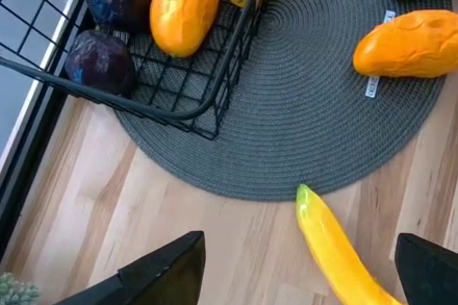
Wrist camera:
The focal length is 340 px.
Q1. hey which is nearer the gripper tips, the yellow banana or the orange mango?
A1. yellow banana

